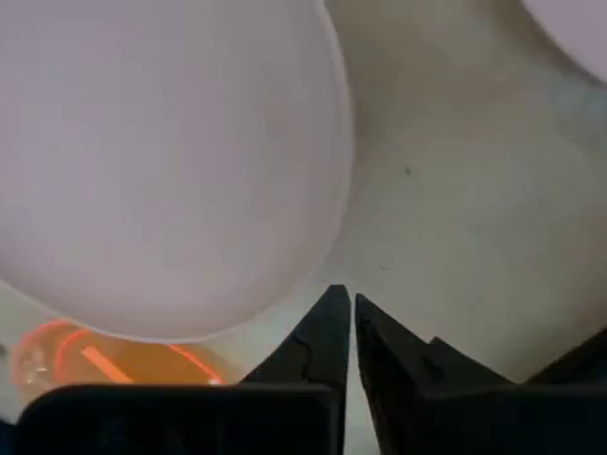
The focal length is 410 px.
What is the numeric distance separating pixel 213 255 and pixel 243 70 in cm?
8.8

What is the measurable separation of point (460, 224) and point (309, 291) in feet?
0.250

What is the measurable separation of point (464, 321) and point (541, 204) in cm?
6.5

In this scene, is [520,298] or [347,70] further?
[520,298]

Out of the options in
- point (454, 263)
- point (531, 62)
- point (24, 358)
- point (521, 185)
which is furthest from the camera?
point (24, 358)

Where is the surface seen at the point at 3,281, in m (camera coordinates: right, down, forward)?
(-0.172, 0.031, 0.232)

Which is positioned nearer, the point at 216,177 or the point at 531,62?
the point at 531,62

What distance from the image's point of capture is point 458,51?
0.444 ft

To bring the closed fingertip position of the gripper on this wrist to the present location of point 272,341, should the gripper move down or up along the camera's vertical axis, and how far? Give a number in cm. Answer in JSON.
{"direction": "down", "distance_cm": 4.2}

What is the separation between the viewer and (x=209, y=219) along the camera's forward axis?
18.7 cm

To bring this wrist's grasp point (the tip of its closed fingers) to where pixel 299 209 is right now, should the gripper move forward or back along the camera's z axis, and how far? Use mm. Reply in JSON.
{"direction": "forward", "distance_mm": 67}

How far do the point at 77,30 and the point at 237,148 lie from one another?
0.242ft

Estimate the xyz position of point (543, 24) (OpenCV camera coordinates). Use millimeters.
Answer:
(69, -58, 117)

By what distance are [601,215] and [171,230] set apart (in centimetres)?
18.1

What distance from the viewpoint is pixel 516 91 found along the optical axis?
0.138 m

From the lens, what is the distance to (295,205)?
0.175m

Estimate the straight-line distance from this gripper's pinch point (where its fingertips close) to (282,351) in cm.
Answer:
4.2

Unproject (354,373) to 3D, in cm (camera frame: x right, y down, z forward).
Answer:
(2.8, 7.9, 22.0)

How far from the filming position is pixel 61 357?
10.25 inches

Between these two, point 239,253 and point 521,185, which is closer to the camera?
point 521,185

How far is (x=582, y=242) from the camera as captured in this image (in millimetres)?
159

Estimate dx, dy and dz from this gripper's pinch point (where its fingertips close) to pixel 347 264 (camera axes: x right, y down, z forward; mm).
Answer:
(9, -2, 77)

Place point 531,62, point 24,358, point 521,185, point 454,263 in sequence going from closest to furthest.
point 531,62 → point 521,185 → point 454,263 → point 24,358

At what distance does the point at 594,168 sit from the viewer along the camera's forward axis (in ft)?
0.477

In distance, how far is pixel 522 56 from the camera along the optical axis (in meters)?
0.132

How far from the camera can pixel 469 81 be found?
13.9cm

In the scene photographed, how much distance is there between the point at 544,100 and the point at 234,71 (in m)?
0.109
